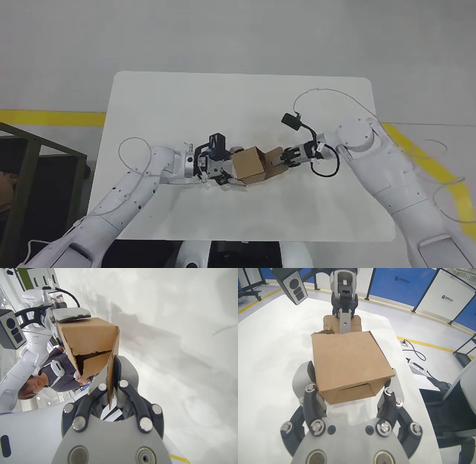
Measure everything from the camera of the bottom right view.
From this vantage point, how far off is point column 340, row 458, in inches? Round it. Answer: About 2 inches.
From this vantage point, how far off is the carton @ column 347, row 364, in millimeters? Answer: Around 96 millimeters.
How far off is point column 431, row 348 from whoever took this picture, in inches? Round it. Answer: Roughly 62 inches.
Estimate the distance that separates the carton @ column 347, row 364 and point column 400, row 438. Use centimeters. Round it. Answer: Looks like 8 centimeters.
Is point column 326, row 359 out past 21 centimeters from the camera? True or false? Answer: False.
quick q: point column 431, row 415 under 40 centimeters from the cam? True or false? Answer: False.
